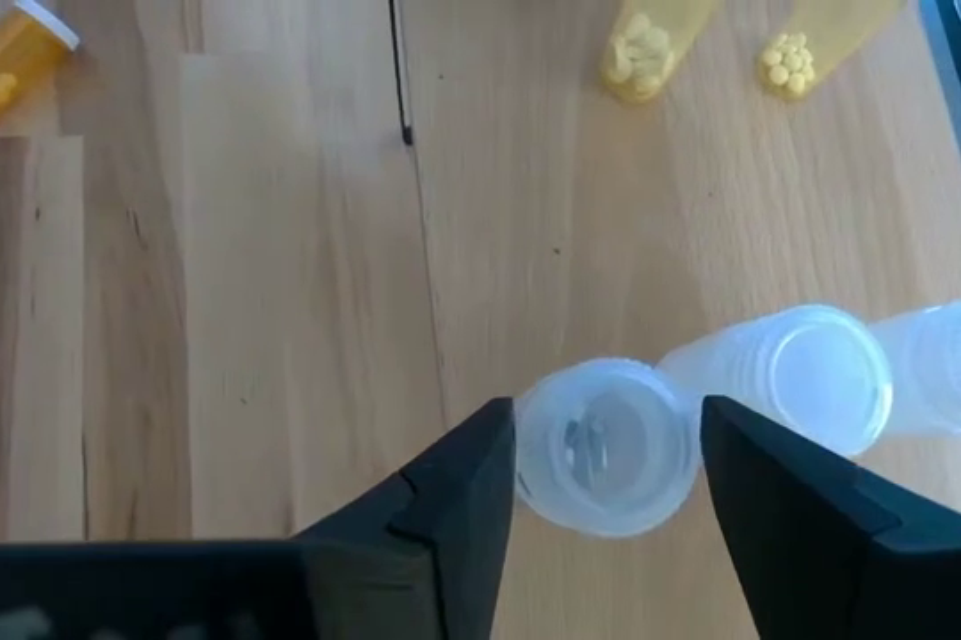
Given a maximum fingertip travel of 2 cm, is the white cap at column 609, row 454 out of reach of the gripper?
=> Nope.
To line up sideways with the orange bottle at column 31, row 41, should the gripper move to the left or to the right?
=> Left.
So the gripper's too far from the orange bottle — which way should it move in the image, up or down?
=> Up.
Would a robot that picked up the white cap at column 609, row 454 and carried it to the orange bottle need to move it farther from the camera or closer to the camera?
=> Farther.
